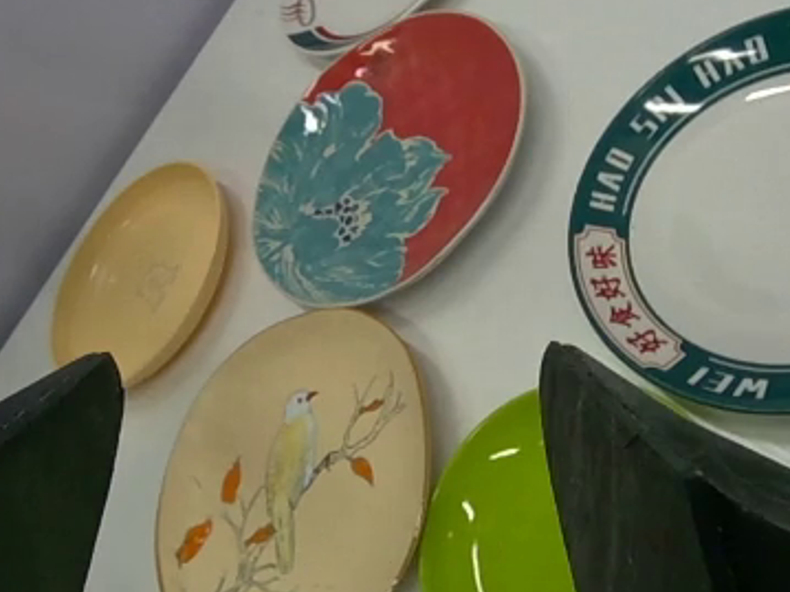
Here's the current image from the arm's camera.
Q1. Would the lime green plate at (522, 577) be right of centre in a horizontally flipped copy of this image?
[A] yes
[B] no
A1. B

Q2. Imagine arms parked at each side of the frame. Which arm, right or left, would need to stretch less to reach the lime green plate at (522, 577)?
[A] left
[B] right
A2. B

